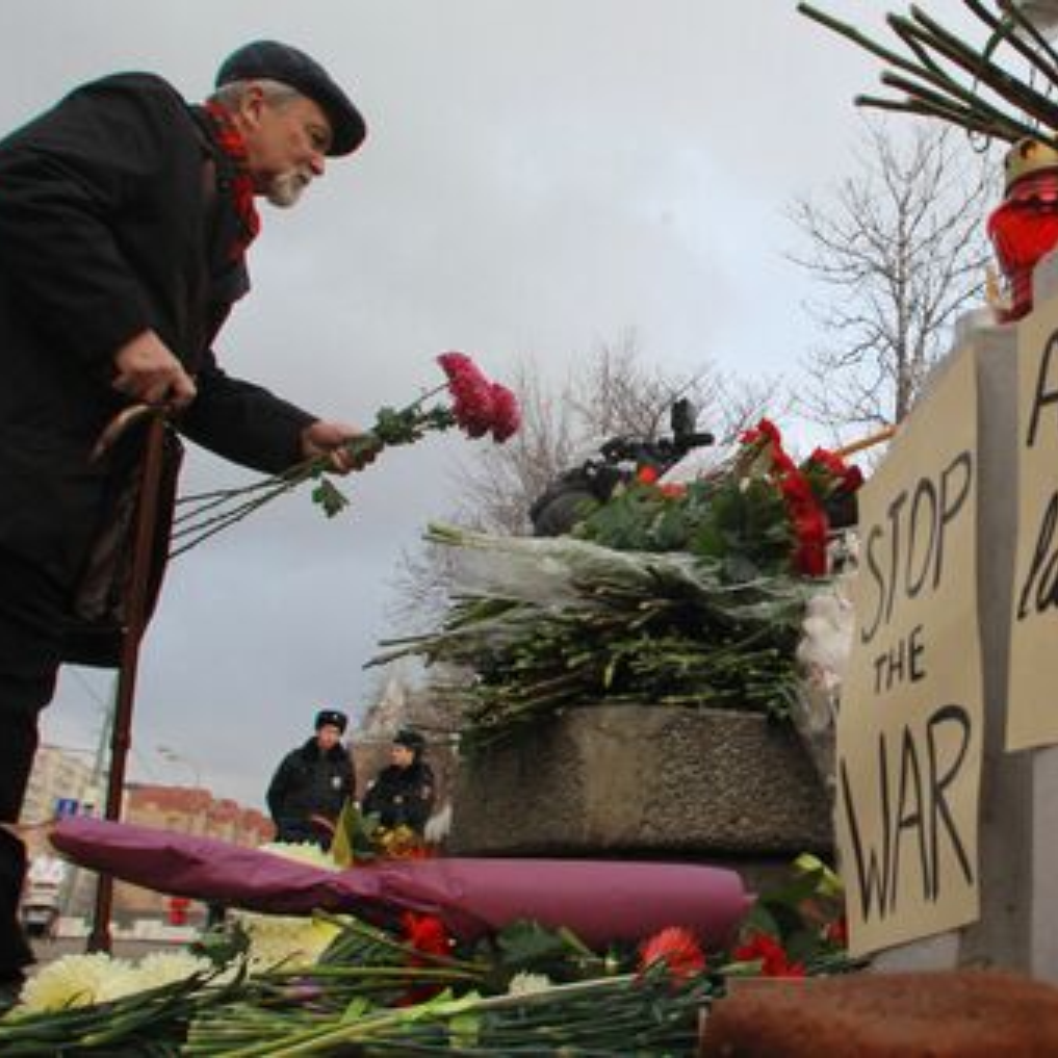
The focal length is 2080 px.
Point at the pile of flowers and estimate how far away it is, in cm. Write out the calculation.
Position in the image: (647, 597)
Edge pixels: (379, 660), (859, 479)
Size in pixels = sqrt((859 - 379)^2 + (660 - 479)^2) = 513 px
Physical size: about 70.6 cm
Distance from the camera = focal length * physical size / size in pixels = 2080 * 70.6 / 513 = 286.3 cm
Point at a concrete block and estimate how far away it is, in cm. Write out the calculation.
Position in the image: (644, 788)
Edge pixels: (457, 791), (819, 784)
Size in pixels = sqrt((819 - 457)^2 + (791 - 784)^2) = 362 px
Physical size: about 47.5 cm
Distance from the camera = focal length * physical size / size in pixels = 2080 * 47.5 / 362 = 272.9 cm
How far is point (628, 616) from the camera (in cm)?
283.2
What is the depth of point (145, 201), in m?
2.442
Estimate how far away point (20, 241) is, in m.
2.298
